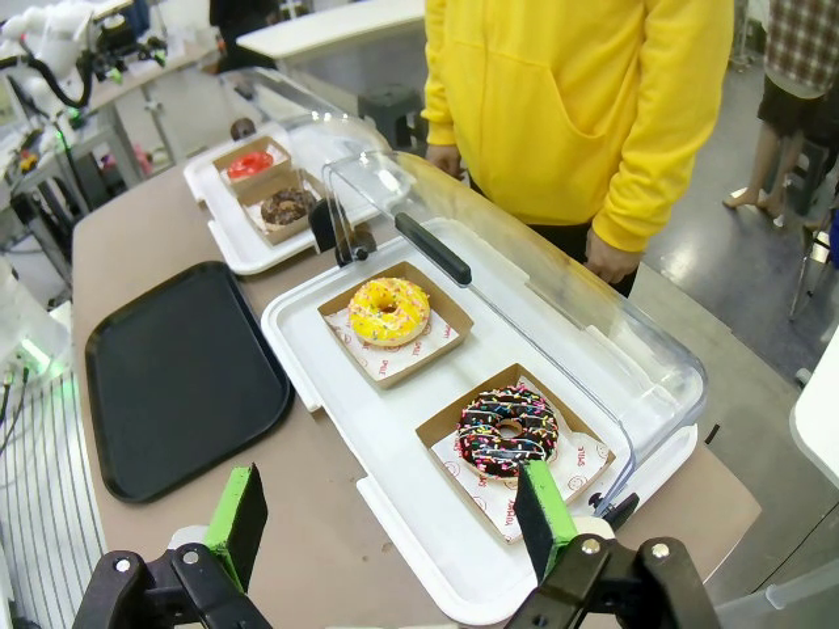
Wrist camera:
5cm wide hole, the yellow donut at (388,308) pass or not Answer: No
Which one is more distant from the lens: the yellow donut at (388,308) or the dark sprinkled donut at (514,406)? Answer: yellow donut
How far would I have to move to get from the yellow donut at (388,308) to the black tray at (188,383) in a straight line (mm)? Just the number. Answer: 285
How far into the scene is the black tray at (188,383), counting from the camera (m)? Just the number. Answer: 0.583
